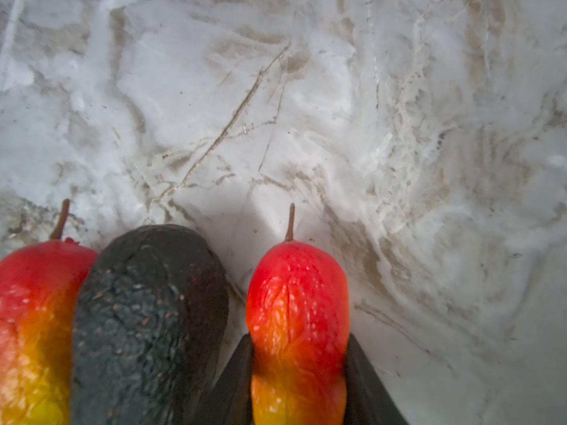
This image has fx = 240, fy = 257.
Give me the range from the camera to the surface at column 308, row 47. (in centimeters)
Roughly 12.8 centimeters.
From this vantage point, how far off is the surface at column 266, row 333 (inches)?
It's about 3.2 inches away.
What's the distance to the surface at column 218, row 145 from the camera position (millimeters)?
About 129 millimeters.
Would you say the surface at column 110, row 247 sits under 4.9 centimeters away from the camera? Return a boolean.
false
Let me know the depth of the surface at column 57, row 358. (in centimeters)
I'd estimate 9.2 centimeters.
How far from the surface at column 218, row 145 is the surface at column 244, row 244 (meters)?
About 0.051 meters.
